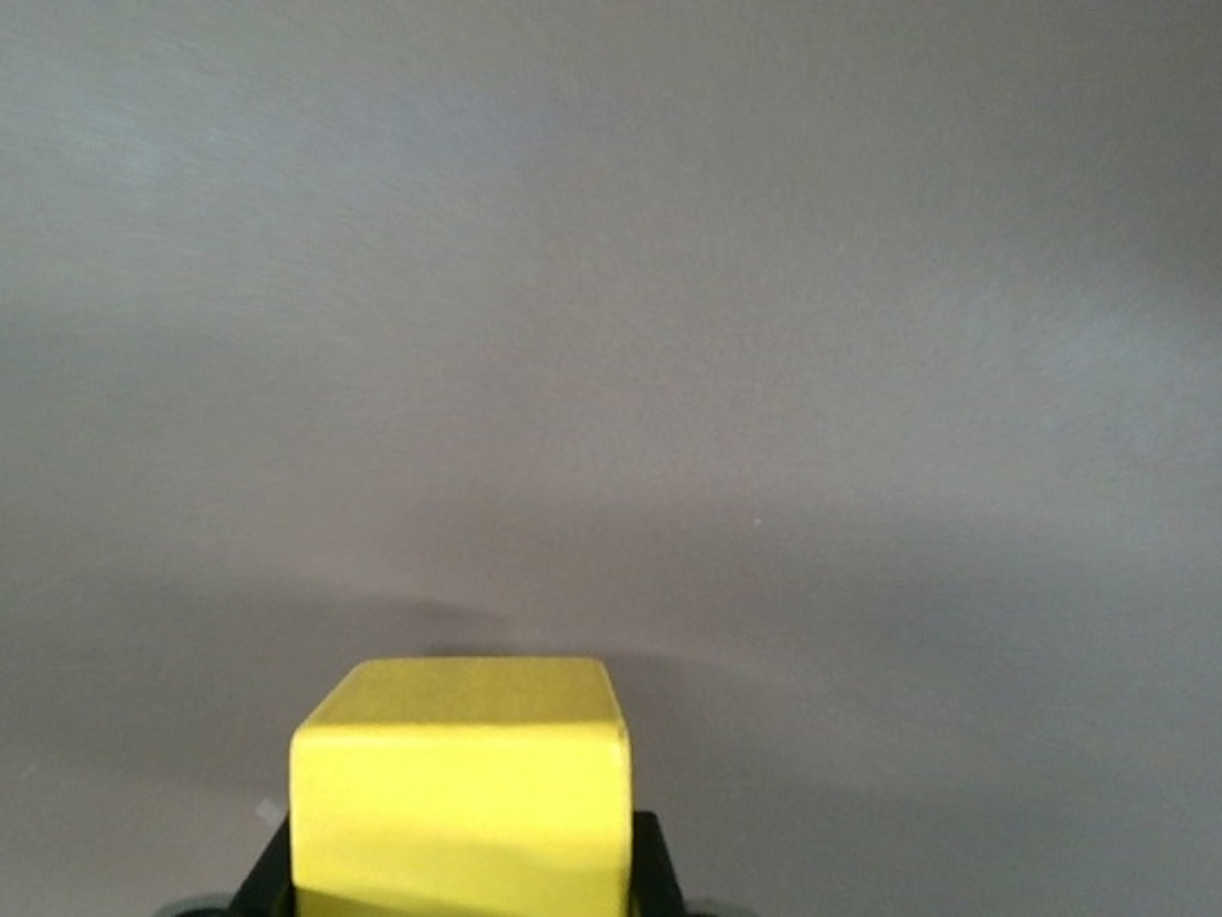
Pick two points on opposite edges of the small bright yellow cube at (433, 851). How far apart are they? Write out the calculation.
True size ≈ 5.1 cm
Edge pixels: (293, 851), (630, 851)
Size in the image = 630 − 293 = 337 px
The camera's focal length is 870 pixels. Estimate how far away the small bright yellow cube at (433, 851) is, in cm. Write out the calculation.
Distance = focal length × true size / size in the image = 870 × 5.1 / 337 = 13.2 cm
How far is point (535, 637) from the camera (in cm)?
20.8
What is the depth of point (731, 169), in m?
0.186
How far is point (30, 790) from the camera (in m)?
0.219
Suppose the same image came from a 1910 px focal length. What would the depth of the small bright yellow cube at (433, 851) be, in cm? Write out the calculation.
Distance = focal length × true size / size in the image = 1910 × 5.1 / 337 = 28.9 cm
